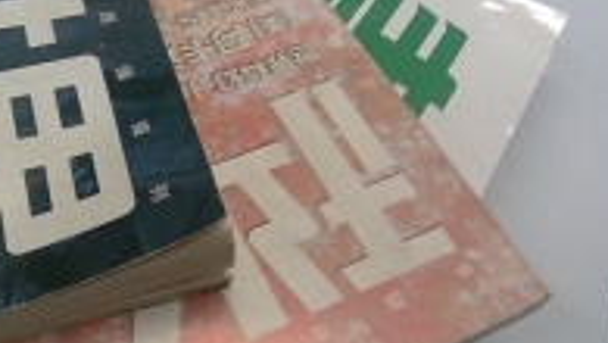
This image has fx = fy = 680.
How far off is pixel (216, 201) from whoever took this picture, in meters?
about 0.103 m

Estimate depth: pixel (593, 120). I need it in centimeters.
about 17.3 cm

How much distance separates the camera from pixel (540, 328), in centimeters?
about 13.8 cm

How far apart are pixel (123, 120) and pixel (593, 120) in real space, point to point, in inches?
about 4.6 in

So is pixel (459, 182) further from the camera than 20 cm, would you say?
no

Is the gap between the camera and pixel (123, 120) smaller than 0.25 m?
yes

